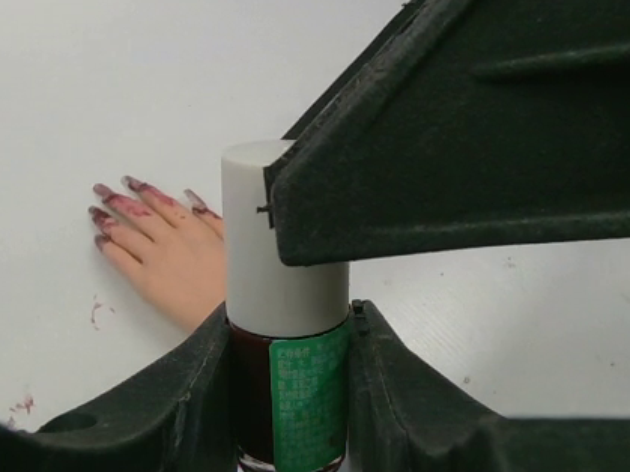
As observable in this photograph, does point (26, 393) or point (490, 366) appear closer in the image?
point (26, 393)

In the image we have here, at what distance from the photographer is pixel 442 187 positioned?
0.270ft

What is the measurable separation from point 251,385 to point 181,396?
0.029 metres

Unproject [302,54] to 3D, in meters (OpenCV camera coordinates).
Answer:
(-0.012, -0.179, 0.582)

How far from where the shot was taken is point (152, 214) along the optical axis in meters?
0.436

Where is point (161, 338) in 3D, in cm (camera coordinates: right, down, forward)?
(-10.7, 7.2, 41.4)

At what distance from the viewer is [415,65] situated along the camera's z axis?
7.9cm

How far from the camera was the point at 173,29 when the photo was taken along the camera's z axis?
23.13 inches

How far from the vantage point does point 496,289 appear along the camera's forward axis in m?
0.456

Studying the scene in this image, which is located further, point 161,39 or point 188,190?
point 161,39

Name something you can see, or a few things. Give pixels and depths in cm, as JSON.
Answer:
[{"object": "small dark bottle", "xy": [295, 397], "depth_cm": 11.0}, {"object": "table", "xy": [24, 403], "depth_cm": 38.4}]

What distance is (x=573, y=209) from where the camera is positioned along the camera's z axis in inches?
3.25

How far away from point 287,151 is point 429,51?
0.092ft

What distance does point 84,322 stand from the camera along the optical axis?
1.367 ft

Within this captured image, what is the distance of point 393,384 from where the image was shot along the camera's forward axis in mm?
90

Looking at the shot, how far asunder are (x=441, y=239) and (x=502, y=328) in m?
0.382

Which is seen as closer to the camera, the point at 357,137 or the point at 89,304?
the point at 357,137

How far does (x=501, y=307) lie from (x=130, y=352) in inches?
10.81
